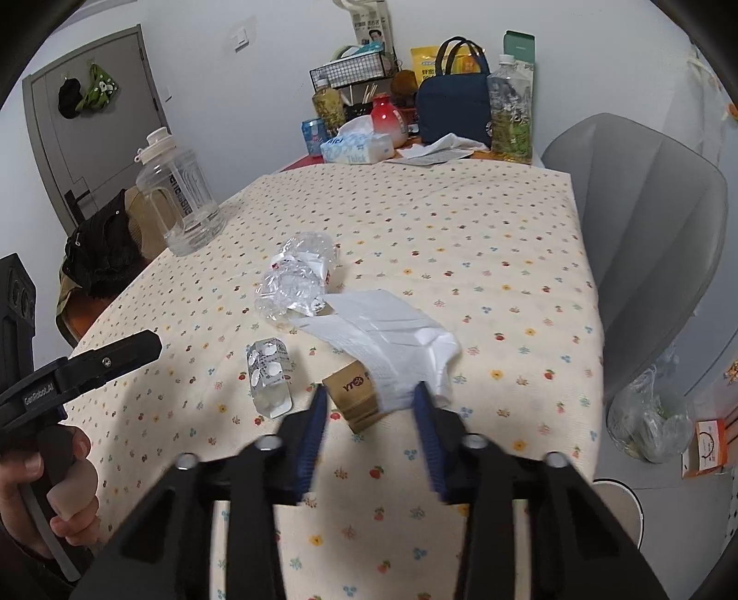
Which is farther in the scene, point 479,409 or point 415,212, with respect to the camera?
point 415,212

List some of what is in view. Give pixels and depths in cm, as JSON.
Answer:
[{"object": "tablecloth", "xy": [461, 240], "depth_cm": 27.8}]

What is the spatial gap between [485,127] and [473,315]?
0.510 metres

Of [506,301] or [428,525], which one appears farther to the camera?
[506,301]

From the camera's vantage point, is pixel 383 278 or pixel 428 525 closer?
pixel 428 525

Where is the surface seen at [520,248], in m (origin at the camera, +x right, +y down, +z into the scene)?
(0.154, -0.070, 0.255)

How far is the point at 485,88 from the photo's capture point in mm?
411

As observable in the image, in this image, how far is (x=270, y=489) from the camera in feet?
0.199

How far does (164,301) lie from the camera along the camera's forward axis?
0.319 meters

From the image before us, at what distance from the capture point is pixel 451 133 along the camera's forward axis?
20.20 inches

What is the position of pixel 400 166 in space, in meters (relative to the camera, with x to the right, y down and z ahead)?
(0.059, -0.281, 0.477)

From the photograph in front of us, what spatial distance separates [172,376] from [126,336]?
0.170 metres

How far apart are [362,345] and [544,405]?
0.120 metres

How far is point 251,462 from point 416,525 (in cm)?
10.2

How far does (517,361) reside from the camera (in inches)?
6.76

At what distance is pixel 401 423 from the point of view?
0.526 ft

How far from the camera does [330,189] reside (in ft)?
1.488

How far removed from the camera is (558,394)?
0.147 meters
